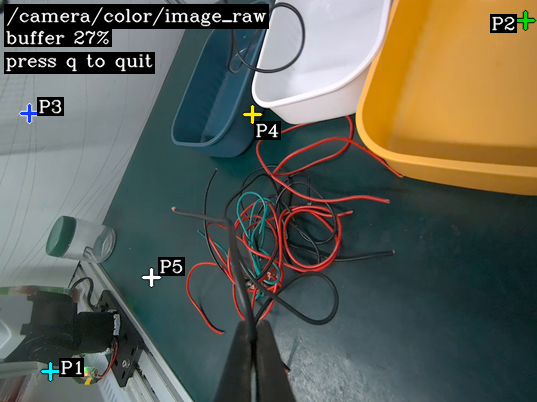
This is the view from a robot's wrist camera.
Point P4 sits 0.360 m from the camera.
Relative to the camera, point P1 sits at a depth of 0.546 m.
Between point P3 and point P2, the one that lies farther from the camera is point P3.
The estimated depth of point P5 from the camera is 0.432 m.
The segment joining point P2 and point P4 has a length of 0.287 m.
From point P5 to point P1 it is 0.412 m.
